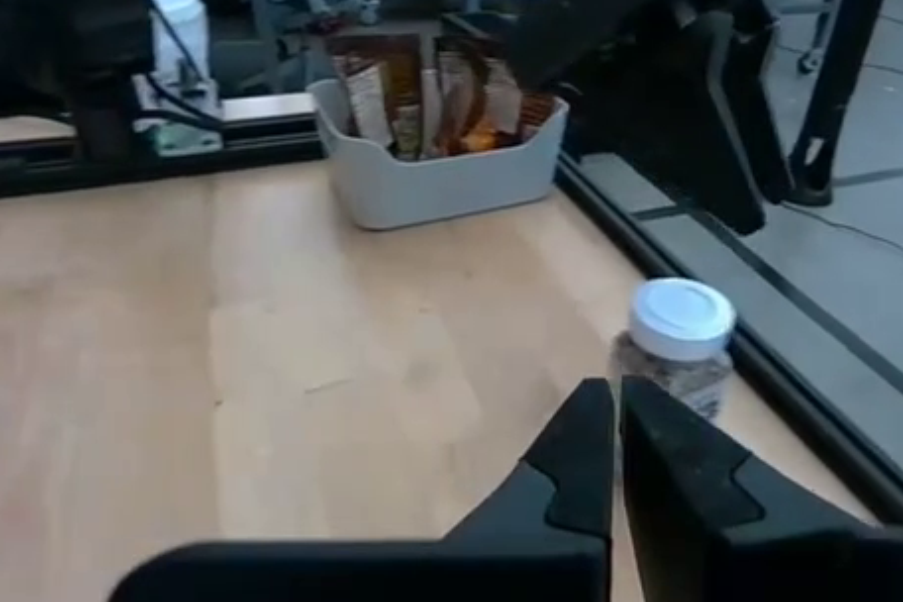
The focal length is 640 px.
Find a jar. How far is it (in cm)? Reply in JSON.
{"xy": [672, 341], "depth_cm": 26.5}
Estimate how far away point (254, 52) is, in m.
2.632
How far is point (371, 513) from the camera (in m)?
0.309
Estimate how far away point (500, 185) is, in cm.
53.9
